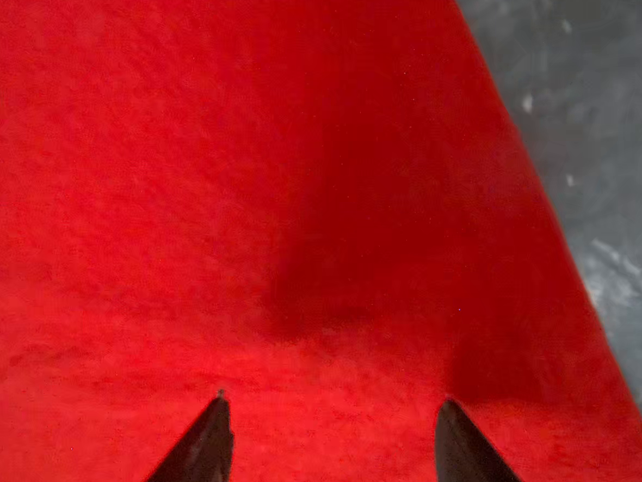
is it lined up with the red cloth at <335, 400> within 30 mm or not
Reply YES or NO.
YES

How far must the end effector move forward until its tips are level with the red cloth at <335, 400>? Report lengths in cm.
Around 1.5 cm forward.

